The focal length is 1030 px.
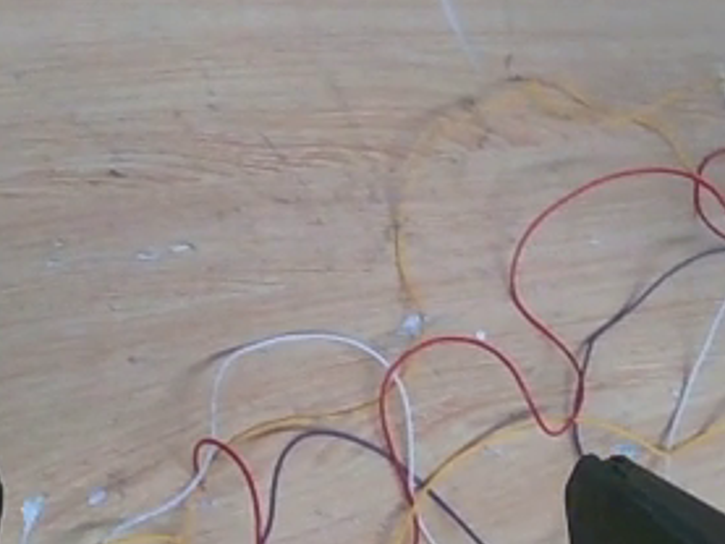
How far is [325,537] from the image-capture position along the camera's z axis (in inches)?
15.46

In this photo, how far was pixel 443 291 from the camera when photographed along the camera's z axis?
46.8 cm

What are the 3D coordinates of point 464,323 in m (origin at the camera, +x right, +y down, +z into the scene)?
(0.045, 0.024, 0.466)

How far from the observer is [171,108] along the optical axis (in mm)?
448

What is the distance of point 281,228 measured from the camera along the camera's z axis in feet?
1.46

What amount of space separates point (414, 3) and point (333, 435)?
0.798 ft

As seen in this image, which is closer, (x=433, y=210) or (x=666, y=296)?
(x=433, y=210)

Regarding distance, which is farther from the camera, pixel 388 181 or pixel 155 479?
pixel 388 181

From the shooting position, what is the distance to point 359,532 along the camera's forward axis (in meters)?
0.40

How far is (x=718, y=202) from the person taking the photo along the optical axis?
0.57 meters

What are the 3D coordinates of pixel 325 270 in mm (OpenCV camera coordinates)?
(-16, 0, 446)

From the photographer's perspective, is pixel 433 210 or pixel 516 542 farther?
pixel 433 210

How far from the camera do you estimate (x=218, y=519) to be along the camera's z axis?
378 millimetres

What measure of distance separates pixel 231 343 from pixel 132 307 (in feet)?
0.14

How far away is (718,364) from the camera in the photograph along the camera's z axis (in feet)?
1.71

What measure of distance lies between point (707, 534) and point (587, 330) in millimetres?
394

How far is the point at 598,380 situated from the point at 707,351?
0.240ft

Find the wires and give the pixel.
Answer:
(302, 519)
